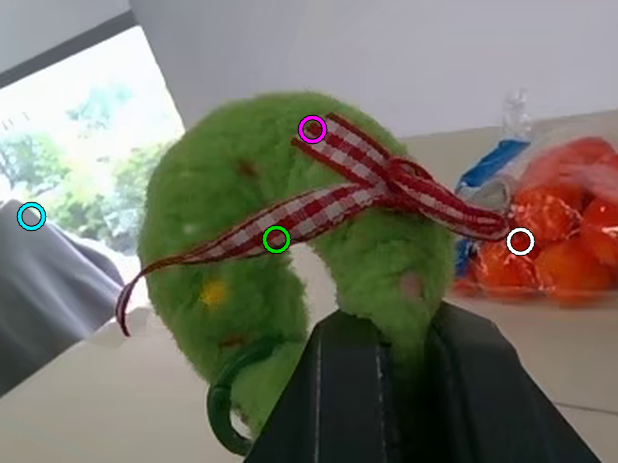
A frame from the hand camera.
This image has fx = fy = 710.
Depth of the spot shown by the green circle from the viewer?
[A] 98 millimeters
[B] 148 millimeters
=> [A] 98 millimeters
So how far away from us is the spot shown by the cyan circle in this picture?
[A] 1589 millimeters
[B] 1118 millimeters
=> [B] 1118 millimeters
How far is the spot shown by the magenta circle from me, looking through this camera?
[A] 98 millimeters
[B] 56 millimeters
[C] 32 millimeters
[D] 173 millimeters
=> [A] 98 millimeters
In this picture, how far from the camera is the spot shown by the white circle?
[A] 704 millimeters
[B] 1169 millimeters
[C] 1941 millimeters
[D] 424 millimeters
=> [D] 424 millimeters
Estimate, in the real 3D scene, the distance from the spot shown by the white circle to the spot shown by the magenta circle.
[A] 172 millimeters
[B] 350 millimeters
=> [B] 350 millimeters
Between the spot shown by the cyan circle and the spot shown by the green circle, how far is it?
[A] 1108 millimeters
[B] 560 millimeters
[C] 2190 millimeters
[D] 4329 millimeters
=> [A] 1108 millimeters
